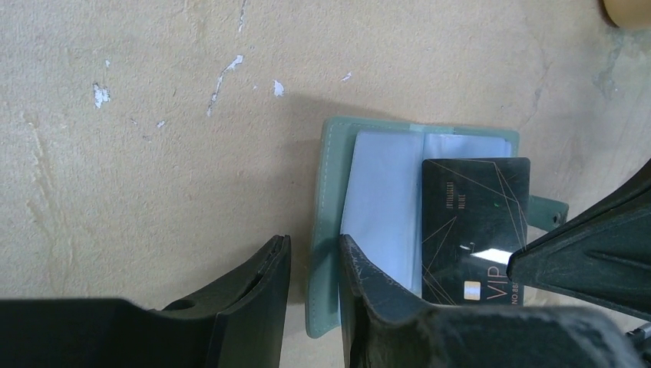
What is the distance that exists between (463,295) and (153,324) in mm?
178

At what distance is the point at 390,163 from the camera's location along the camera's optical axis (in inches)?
6.94

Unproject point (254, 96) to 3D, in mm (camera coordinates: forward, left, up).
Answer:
(150, 35, 41)

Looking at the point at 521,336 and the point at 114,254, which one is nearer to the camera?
the point at 521,336

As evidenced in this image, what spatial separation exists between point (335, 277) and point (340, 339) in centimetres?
4.5

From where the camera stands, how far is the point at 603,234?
0.507ft

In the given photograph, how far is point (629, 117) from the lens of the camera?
28.4cm

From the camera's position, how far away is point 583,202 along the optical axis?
0.272 meters

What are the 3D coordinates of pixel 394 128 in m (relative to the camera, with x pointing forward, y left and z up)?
(0.180, -0.035, 0.032)

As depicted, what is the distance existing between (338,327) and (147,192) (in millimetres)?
123

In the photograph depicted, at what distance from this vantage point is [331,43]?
0.162 m

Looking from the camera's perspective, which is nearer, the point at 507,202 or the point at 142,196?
the point at 142,196

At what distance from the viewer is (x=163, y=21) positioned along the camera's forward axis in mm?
131

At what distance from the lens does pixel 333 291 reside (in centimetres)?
17.1

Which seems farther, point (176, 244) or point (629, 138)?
point (629, 138)

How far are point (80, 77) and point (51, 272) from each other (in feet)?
0.250

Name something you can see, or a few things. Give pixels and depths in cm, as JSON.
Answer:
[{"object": "table", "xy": [153, 153], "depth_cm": 13.6}]

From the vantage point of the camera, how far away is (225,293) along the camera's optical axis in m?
0.080
